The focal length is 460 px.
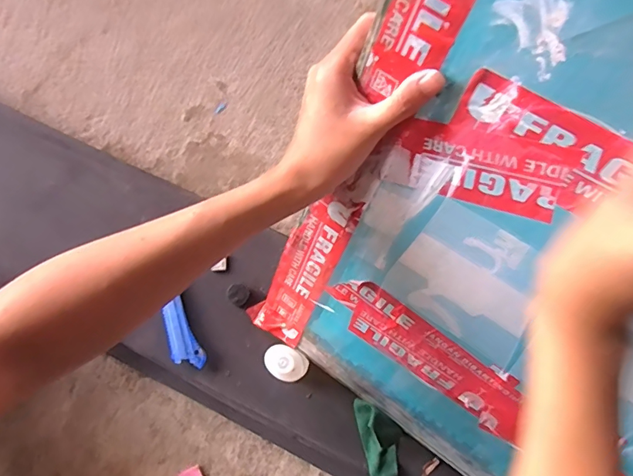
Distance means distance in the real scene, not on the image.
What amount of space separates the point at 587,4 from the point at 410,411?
36.8 cm

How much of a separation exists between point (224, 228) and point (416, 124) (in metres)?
0.134

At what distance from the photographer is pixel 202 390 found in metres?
0.502

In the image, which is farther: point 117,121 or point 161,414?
point 117,121

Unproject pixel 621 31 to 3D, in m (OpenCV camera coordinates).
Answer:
(0.134, -0.090, 0.198)

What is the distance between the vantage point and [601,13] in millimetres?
198

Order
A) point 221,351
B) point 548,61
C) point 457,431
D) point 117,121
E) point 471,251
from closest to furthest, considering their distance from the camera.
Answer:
point 548,61
point 471,251
point 457,431
point 221,351
point 117,121

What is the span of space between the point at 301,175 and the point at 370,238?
0.283 feet

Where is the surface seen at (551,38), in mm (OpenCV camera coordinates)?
(111, -94, 213)

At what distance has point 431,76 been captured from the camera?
0.246m

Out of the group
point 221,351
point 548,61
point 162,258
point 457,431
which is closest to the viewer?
point 548,61

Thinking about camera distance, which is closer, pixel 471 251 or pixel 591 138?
pixel 591 138

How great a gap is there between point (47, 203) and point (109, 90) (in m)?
0.197

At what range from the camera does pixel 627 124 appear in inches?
8.56

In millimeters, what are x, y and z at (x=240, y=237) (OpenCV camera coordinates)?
(-49, 0, 297)

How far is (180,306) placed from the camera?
51.4cm

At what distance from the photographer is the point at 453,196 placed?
289 millimetres

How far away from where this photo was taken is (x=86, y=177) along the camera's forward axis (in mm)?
547

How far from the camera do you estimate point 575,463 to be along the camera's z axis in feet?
0.732

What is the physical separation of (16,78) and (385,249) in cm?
62.1

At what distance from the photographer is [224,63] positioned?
0.665 metres

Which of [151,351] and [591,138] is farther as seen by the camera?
[151,351]

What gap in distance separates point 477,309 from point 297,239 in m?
0.155
